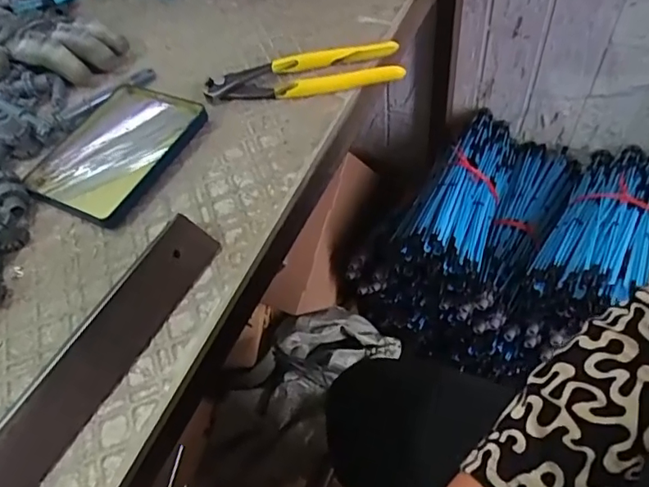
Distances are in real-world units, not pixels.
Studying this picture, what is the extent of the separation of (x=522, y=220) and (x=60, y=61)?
2.080 ft

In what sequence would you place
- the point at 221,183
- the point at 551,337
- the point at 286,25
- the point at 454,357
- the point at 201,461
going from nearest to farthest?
the point at 221,183
the point at 286,25
the point at 551,337
the point at 201,461
the point at 454,357

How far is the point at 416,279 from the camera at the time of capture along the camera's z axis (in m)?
0.773

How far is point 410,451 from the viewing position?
60.2 centimetres

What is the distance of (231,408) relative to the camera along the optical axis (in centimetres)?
88.5

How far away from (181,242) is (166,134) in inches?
4.91

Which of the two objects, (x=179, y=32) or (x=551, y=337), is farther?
(x=551, y=337)

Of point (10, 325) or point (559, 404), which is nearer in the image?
point (559, 404)

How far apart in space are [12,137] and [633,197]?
72.3 cm

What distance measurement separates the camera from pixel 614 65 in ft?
2.383

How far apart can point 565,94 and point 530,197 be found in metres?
0.157

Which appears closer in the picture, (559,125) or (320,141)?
(320,141)

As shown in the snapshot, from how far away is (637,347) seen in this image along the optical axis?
0.968ft

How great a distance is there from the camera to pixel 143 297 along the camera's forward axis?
1.107 feet

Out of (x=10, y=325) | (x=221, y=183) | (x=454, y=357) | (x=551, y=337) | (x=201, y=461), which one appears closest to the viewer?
(x=10, y=325)

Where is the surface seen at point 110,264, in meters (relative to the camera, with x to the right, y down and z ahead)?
(-0.148, 0.014, 0.368)

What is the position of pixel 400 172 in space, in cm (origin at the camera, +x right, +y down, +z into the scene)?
(15.5, -14.5, 108.8)

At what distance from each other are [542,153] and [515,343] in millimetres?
313

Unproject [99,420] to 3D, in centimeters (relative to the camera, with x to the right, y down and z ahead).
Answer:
(-12.9, 10.2, 30.6)

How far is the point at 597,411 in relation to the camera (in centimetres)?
29.1

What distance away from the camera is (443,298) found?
0.791 meters

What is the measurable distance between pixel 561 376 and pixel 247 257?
208 millimetres

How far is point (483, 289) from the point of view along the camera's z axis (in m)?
0.742
